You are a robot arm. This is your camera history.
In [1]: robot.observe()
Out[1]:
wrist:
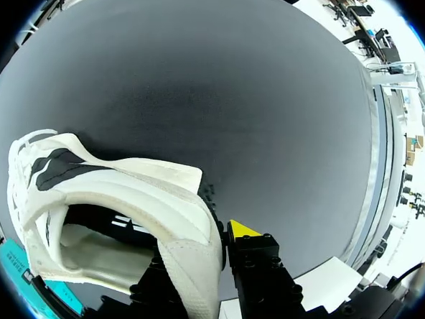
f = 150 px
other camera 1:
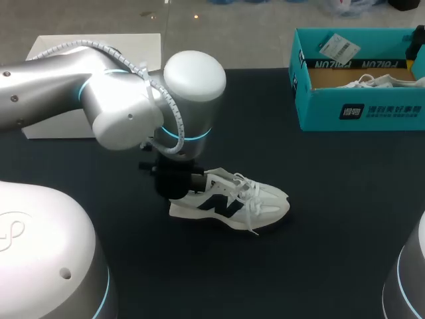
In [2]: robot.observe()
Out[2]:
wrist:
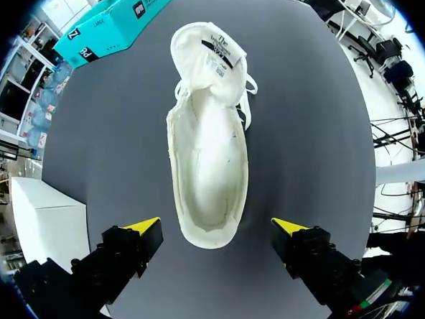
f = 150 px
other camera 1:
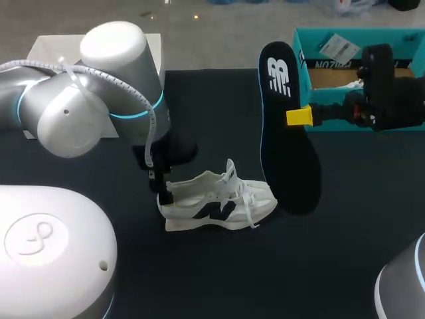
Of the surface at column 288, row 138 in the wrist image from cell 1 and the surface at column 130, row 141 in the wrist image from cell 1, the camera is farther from the surface at column 288, row 138 in the wrist image from cell 1.
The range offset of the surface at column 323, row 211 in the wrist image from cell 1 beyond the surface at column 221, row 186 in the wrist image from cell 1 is 5.1 centimeters.
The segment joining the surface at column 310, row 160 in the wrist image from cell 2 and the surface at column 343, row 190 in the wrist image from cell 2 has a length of 10.7 centimeters.
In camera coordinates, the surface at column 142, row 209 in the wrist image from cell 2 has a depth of 22.5 centimeters.
